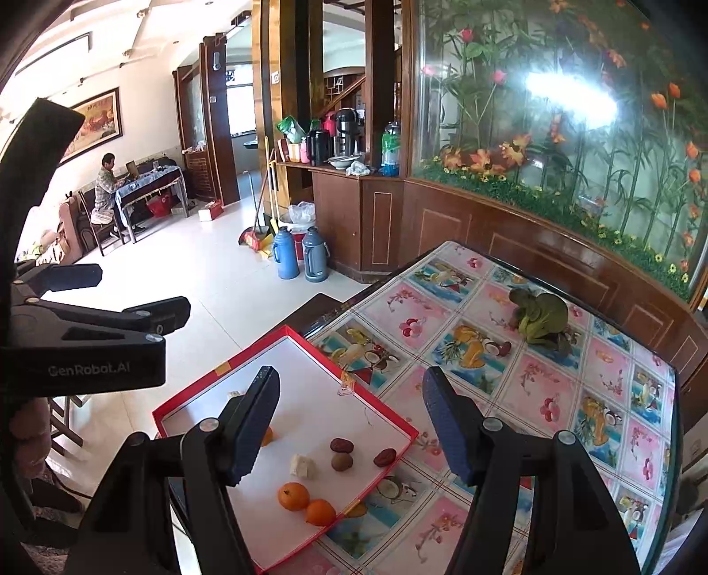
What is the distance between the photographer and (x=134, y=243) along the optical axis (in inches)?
100.81

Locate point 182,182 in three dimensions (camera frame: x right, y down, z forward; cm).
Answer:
(-218.1, -151.6, 282.2)

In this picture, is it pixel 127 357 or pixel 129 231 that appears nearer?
pixel 127 357

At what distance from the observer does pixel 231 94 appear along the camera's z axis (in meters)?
3.649

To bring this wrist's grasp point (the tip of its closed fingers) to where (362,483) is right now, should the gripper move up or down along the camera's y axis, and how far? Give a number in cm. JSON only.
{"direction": "down", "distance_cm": 18.2}

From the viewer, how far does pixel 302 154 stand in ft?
5.343

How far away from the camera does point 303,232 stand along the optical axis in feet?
5.984

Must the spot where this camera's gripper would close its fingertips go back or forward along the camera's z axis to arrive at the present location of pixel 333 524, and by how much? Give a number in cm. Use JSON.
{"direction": "forward", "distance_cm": 8.3}

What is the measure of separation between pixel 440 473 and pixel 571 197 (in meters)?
1.293

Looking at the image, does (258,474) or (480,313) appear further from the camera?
(480,313)

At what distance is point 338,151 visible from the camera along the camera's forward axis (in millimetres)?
1599

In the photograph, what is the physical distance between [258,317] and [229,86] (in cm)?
476.8

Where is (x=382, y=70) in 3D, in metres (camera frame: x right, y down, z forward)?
(0.183, -1.311, 1.149)

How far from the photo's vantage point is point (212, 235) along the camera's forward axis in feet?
8.294

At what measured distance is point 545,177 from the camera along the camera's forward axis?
938 millimetres

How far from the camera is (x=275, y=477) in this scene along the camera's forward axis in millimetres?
269

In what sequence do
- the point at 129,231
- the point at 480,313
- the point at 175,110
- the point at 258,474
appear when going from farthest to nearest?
the point at 175,110 → the point at 129,231 → the point at 480,313 → the point at 258,474

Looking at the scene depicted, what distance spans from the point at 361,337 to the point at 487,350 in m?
0.224

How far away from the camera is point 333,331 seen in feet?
1.510

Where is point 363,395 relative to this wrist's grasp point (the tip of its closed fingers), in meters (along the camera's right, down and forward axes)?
(0.016, 0.093, 0.222)

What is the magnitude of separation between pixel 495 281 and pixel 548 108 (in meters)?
0.970

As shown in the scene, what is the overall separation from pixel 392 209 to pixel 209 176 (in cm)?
299.7

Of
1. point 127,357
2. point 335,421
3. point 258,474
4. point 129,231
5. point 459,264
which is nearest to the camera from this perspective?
point 127,357

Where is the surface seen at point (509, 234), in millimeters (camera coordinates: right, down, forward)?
(770, -317, 1144)

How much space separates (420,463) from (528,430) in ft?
0.570

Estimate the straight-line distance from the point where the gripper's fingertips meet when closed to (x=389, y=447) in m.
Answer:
0.241

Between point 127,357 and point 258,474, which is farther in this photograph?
point 258,474
